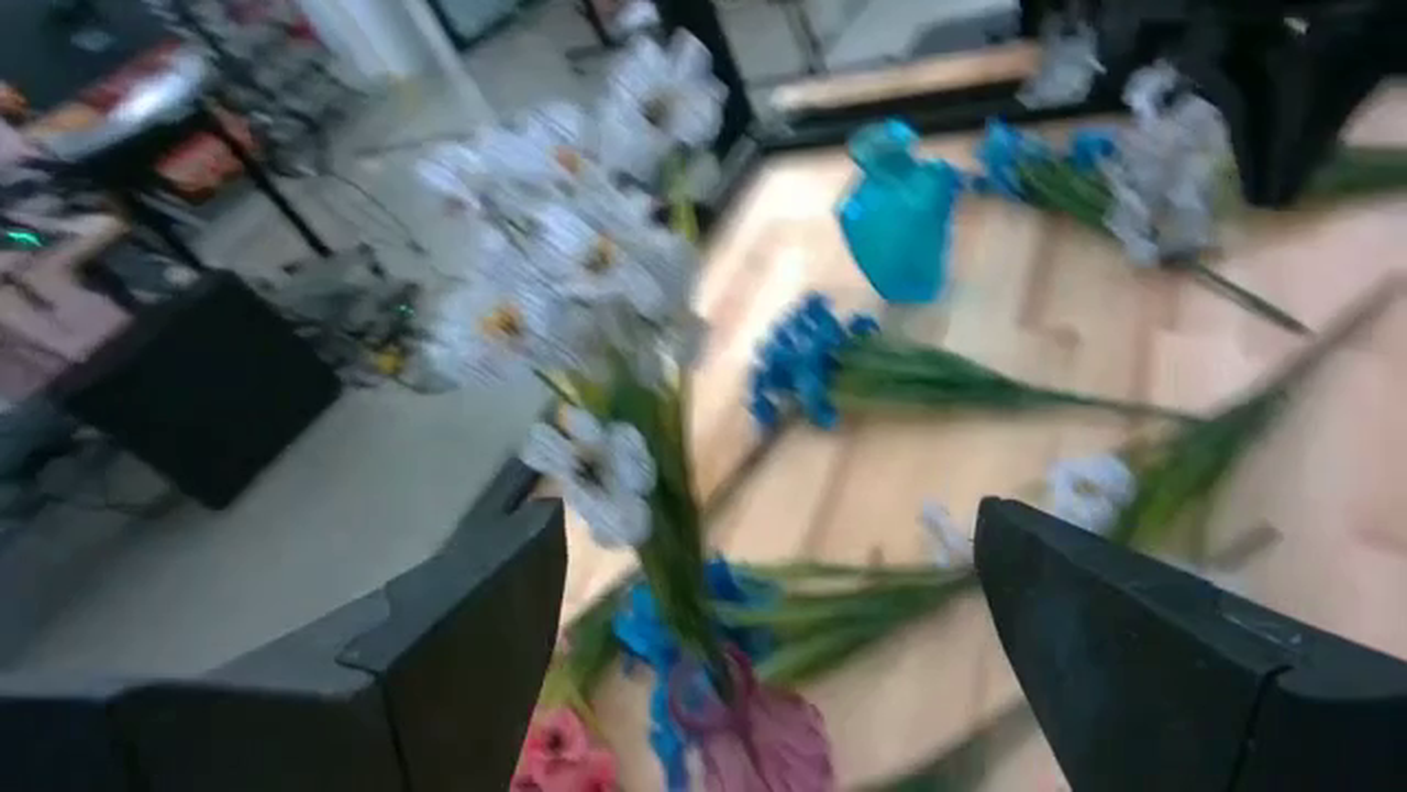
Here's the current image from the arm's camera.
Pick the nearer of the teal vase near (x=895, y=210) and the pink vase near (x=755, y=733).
The pink vase is in front.
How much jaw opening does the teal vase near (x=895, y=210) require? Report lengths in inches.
3.1 in
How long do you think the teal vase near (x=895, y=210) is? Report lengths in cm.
Somewhere around 12.4 cm.
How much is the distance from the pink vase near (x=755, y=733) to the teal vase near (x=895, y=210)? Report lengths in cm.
Roughly 35.9 cm.
